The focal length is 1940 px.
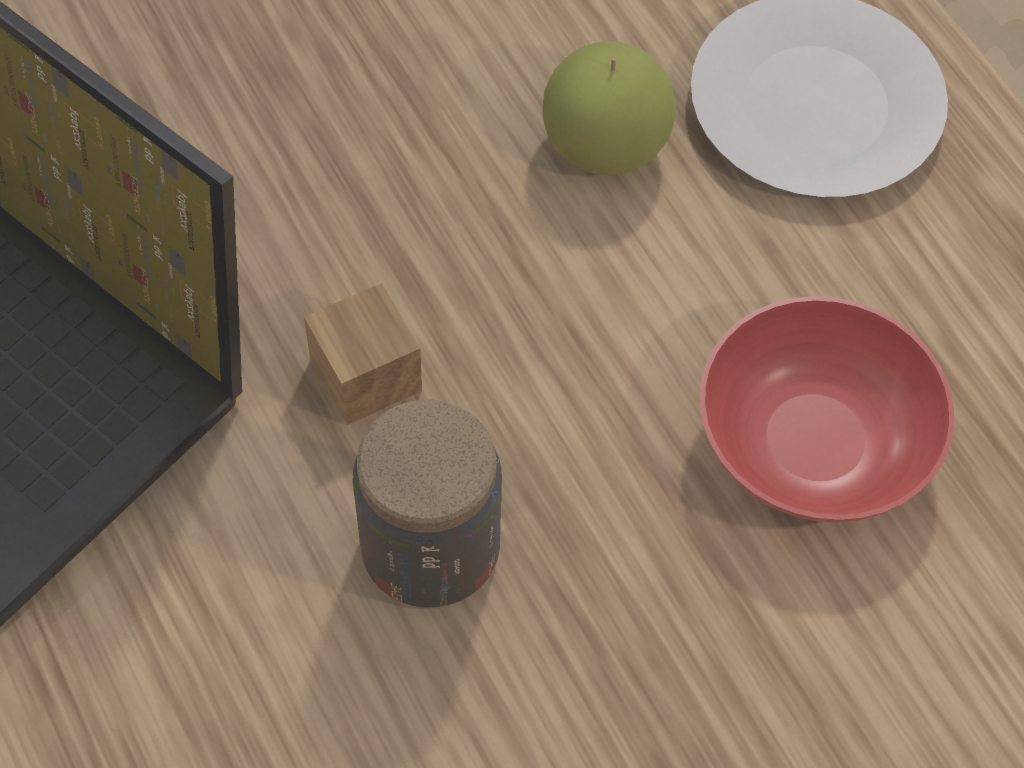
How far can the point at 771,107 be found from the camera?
4.138ft

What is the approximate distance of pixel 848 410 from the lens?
1.15 metres

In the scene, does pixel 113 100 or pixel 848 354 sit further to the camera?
pixel 848 354

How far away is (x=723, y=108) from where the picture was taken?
4.105 ft

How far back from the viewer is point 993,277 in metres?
1.21

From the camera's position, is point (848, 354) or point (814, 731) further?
point (848, 354)

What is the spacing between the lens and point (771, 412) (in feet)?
3.77

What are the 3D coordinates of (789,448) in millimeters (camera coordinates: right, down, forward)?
(163, 38, 1138)

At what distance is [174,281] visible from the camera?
109.0cm

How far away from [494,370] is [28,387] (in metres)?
0.27

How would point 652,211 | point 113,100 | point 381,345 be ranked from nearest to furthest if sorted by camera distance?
point 113,100
point 381,345
point 652,211

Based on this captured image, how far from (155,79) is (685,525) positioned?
0.46 meters

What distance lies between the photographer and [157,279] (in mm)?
1104

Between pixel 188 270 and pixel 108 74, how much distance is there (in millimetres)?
260

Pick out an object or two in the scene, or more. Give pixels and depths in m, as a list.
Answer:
- plate [819,95]: 1.267 m
- bowl [826,409]: 1.152 m

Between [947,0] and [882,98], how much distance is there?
1.13 metres

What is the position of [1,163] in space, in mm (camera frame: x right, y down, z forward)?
(-302, -131, 1150)

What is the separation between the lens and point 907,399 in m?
1.14
